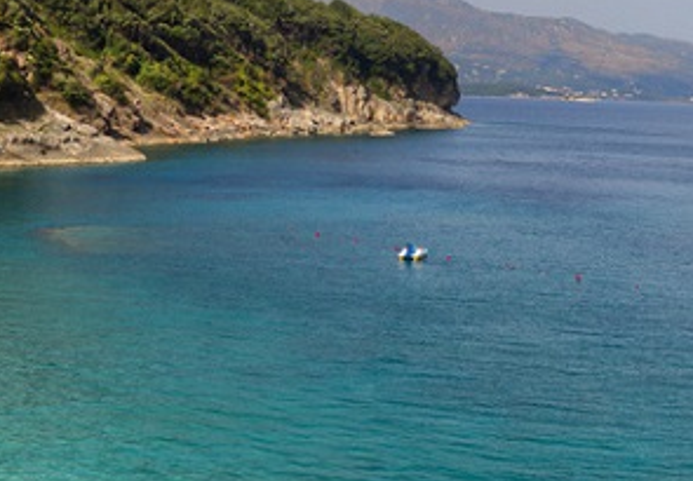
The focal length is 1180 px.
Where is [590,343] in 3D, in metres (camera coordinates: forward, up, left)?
(51.36, -4.50, -10.48)

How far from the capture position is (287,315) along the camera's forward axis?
179 ft

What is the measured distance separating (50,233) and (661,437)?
1942 inches

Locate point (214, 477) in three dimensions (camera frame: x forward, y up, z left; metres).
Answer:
(32.24, -6.59, 3.65)

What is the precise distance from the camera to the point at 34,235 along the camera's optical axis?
75.4 metres

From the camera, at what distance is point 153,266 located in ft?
220

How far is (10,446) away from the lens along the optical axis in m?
34.2

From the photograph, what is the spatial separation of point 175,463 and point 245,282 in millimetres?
30045

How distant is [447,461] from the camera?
1346 inches

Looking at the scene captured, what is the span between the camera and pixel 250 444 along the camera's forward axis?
1379 inches

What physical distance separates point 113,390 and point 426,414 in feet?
36.0

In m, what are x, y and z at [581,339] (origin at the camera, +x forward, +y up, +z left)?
(52.24, -4.37, -10.25)

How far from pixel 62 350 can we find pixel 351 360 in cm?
1151

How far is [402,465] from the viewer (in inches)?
1321

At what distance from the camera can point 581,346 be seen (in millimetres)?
50828

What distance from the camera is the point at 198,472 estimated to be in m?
32.6

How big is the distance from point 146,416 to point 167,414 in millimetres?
730

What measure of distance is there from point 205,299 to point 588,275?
23981mm
